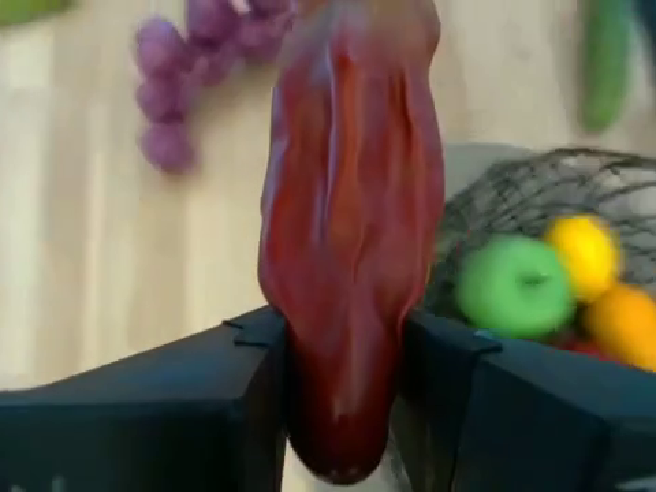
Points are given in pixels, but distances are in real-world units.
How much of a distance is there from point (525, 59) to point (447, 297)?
10.21 inches

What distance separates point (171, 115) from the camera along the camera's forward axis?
37.8cm

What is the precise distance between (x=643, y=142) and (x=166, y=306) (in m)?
0.470

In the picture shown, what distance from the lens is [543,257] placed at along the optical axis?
0.323m

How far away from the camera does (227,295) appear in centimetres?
38.4

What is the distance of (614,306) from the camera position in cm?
35.1

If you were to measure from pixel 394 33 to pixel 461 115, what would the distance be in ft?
1.194

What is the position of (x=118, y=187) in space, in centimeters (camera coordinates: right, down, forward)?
(-19.7, -5.5, 40.1)

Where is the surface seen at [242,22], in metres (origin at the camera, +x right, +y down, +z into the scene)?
(-0.076, -0.196, 0.385)

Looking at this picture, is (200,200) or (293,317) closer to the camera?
(293,317)

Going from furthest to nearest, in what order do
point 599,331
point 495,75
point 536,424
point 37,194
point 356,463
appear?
point 495,75 → point 37,194 → point 599,331 → point 356,463 → point 536,424

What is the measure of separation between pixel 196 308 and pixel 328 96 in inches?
12.66

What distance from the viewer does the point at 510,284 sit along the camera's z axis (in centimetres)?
32.1

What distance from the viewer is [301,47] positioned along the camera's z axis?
0.099 m

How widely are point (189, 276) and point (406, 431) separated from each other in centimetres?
32.7

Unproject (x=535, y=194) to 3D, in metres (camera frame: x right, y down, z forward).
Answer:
(0.189, -0.047, 0.420)

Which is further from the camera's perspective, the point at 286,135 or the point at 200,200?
the point at 200,200

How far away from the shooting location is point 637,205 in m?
0.424

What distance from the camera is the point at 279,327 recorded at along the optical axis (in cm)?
8.1

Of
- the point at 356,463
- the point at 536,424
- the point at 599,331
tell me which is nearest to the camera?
the point at 536,424

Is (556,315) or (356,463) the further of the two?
(556,315)

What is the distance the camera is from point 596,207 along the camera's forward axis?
421mm

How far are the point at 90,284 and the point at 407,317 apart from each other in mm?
368
